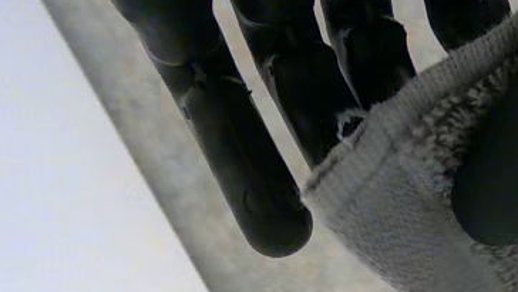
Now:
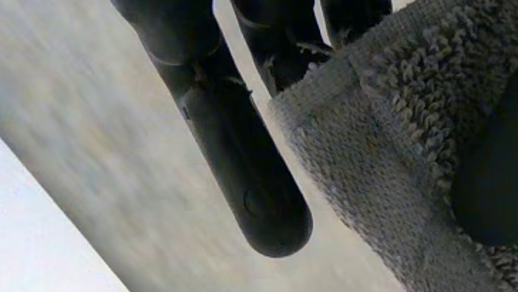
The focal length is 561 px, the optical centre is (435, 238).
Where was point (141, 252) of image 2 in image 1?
[217, 234]
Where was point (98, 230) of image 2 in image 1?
[178, 205]
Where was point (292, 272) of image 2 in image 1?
[370, 277]
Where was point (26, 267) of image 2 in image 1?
[91, 227]
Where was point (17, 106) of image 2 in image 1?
[120, 69]
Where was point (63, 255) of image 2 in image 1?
[135, 224]
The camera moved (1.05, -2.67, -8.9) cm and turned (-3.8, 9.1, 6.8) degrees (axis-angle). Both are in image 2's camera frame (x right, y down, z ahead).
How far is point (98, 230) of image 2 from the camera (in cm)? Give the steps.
In image 1: (178, 205)
Lens distortion: small
Corrected for the turn = (178, 205) rotated by (3.8, -9.1, -6.8) degrees = (55, 202)
Shift in x = 55 - 98 = -43 px
Pixels from centre = 55 - 435 = -380 px
Depth = (focal length * move right - pixels from centre * move ahead) / shift = (561 * 1.05 - (-380) * (-8.9)) / (-43) = (589.05 - 3382) / (-43) = -2792.95 / (-43) = 65.0 cm
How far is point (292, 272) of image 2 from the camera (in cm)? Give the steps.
In image 1: (370, 277)
Lens distortion: small
Corrected for the turn = (370, 277) rotated by (3.8, -9.1, -6.8) degrees = (281, 253)
Shift in y = 253 - 272 = -19 px
Pixels from centre = 253 - 238 = 15 px
Depth = (focal length * move down - pixels from centre * move ahead) / shift = (561 * (-2.67) - 15 * (-8.9)) / (-19) = (-1497.87 - (-133.5)) / (-19) = -1364.37 / (-19) = 71.8 cm
